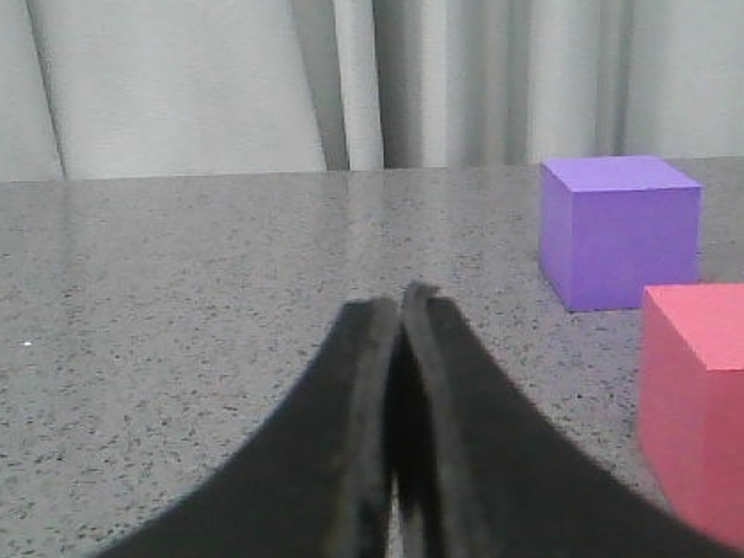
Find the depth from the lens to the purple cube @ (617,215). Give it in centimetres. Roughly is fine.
40 cm
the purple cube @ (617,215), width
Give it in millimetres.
78 mm
